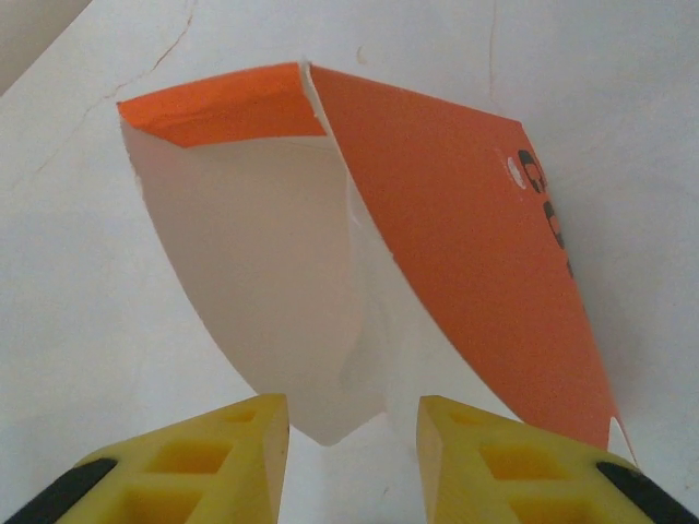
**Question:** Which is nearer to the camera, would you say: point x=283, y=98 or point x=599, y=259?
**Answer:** Point x=283, y=98.

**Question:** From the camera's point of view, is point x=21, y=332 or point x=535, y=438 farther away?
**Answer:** Point x=21, y=332, by depth.

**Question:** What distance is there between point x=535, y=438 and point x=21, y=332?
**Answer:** About 40.2 cm apart.

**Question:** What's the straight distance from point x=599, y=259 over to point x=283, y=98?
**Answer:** ~14.5 cm

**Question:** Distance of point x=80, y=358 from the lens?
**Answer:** Looks like 31.1 cm.

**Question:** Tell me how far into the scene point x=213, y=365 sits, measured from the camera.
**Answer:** It's 25.4 cm away.

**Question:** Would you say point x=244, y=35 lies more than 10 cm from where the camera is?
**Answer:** yes

